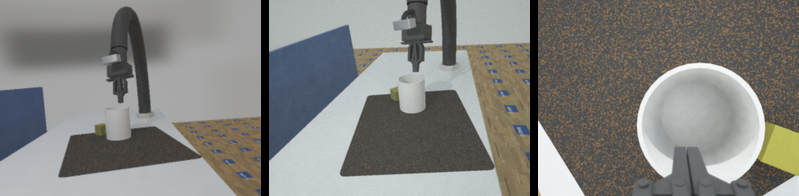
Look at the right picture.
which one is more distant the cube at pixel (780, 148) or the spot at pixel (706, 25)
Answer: spot at pixel (706, 25)
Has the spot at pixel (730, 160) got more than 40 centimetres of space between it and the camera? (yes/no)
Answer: No.
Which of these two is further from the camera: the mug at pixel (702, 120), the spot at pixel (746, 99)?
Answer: mug at pixel (702, 120)
